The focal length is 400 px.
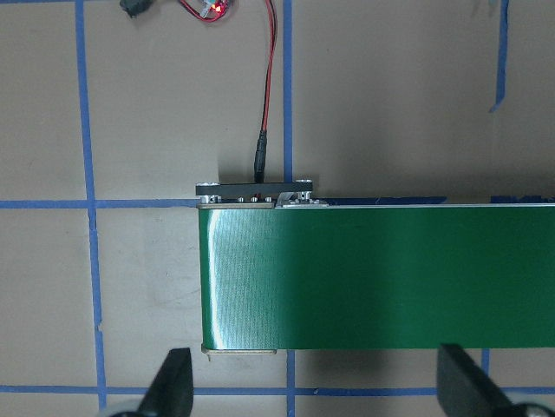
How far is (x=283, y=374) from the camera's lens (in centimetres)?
50.3

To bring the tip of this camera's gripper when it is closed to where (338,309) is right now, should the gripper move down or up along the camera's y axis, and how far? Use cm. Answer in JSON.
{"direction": "down", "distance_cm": 4.6}

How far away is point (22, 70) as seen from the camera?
1.548 feet

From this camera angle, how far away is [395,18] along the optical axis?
456 mm

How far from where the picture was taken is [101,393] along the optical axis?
51.3 cm

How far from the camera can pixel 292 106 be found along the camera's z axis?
1.538ft

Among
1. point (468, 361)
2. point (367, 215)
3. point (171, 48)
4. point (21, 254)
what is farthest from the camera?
point (21, 254)

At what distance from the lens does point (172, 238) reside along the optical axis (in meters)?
0.489

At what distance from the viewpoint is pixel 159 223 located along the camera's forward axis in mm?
487

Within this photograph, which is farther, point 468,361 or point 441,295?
point 441,295

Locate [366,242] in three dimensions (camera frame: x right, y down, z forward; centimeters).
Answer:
(8.8, 3.3, 41.0)

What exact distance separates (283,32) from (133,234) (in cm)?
29.7

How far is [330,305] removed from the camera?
41.8cm

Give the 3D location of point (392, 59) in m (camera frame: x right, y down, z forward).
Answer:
(0.129, -0.172, 0.461)

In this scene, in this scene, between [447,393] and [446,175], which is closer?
[447,393]

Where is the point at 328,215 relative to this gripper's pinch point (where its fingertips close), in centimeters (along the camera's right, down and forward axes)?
(3.7, -5.2, 24.9)

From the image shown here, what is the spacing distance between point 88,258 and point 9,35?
278 mm

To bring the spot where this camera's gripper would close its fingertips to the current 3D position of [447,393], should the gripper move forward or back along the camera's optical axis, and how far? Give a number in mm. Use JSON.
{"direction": "back", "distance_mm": 25}

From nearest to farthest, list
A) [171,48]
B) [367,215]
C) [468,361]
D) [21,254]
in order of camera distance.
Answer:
[468,361] → [367,215] → [171,48] → [21,254]

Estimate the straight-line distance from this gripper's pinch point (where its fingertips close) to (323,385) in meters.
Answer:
0.380

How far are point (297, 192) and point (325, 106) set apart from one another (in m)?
0.111

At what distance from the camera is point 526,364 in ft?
1.614

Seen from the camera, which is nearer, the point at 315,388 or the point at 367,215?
the point at 367,215

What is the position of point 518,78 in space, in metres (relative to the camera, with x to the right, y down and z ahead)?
(0.273, -0.151, 0.459)

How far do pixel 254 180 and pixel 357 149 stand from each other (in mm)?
127

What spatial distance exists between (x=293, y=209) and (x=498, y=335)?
0.816 feet

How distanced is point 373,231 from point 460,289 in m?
0.108
